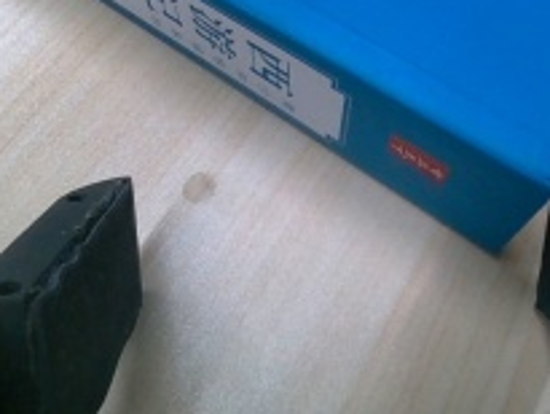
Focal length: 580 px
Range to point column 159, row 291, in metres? about 0.107 m
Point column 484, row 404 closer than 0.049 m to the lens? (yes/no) no
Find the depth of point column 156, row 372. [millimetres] about 101 mm
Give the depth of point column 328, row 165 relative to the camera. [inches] about 4.6 in
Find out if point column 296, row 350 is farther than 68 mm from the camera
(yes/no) yes
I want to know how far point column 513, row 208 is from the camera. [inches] about 3.3 in
